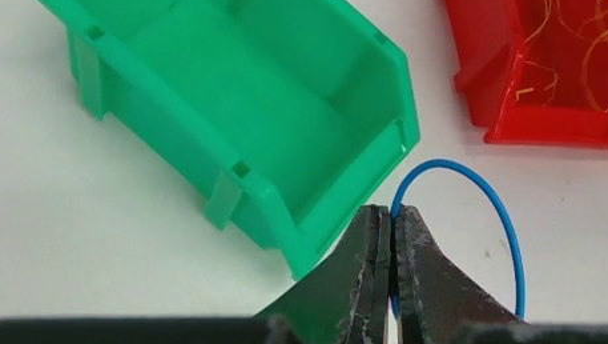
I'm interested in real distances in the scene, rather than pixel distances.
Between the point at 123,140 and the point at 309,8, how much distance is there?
127 millimetres

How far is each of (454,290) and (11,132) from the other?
0.297 meters

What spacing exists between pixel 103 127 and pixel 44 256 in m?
0.075

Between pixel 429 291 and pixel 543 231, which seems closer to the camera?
pixel 429 291

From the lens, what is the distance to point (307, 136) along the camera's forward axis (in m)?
0.368

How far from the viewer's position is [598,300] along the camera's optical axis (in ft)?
1.255

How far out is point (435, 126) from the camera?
0.404m

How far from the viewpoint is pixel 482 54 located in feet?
1.258

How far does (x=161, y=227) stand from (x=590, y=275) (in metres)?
0.290

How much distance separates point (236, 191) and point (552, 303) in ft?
0.767

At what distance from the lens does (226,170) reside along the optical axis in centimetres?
26.5

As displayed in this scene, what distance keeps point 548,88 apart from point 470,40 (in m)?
0.087

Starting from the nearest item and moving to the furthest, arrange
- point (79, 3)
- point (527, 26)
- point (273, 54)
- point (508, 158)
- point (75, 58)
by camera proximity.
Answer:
point (79, 3) < point (75, 58) < point (273, 54) < point (508, 158) < point (527, 26)

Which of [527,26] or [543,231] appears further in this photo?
[527,26]

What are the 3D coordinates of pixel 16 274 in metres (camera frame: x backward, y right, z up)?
(-0.301, -0.134, -0.048)

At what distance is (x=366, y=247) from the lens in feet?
0.358

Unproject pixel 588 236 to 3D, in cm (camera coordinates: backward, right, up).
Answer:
(-40.3, 21.1, -4.9)

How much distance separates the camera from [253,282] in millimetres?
328

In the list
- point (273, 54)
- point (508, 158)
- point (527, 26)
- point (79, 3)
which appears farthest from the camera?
point (527, 26)

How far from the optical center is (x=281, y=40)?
1.197 ft

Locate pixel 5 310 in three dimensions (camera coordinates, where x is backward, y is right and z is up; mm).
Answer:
(-294, -135, -63)

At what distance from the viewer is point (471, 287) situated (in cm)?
8.8
